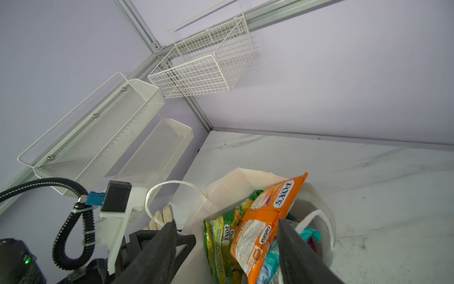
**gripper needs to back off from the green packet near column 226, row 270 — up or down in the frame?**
up

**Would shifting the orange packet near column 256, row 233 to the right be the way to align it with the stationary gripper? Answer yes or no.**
no

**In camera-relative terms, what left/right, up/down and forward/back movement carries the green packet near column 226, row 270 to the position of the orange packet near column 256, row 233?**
right by 43 mm, then up by 86 mm, then back by 46 mm

